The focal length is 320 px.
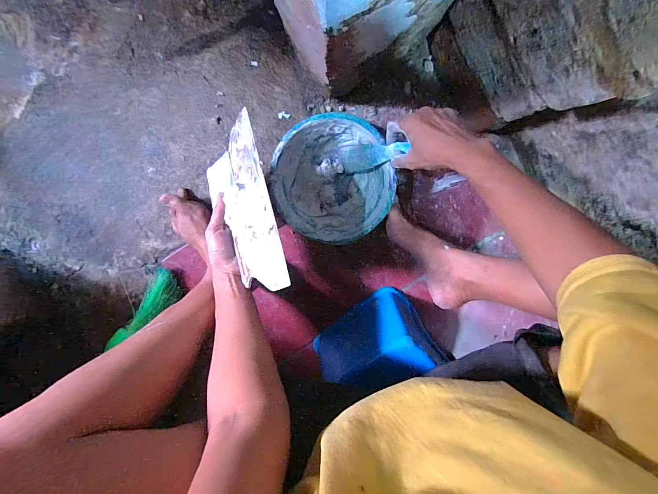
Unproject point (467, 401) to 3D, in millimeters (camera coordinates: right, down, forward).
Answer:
(117, 131, 269)

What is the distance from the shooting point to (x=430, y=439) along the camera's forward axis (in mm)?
258

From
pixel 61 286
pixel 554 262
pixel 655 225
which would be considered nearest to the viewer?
pixel 554 262

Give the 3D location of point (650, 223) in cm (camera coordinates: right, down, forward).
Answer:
(38.9, -2.9, 38.4)

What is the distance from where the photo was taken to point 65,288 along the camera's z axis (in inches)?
23.79

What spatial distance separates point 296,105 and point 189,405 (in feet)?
1.580

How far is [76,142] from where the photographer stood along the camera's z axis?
1.907ft

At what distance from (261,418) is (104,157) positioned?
21.54 inches

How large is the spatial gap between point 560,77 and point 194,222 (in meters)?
0.536

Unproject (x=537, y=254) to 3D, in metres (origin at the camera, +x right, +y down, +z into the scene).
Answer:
(0.206, 0.007, 0.313)

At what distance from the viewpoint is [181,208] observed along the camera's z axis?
54.3cm

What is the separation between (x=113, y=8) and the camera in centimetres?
55.0

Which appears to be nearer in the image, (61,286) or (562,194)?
(562,194)

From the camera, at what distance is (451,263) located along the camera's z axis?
504 mm

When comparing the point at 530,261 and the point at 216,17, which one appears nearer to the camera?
the point at 530,261

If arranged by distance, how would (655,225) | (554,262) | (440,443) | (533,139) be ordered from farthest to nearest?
(533,139)
(655,225)
(554,262)
(440,443)

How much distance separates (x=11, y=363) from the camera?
542 millimetres

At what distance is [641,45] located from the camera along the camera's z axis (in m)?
0.237

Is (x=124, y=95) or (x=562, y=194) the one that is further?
(x=124, y=95)

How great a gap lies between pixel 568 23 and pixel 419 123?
16.4 centimetres

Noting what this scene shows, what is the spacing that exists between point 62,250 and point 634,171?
2.930 feet

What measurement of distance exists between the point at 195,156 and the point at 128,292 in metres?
0.296

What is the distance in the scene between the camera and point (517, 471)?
0.198 meters
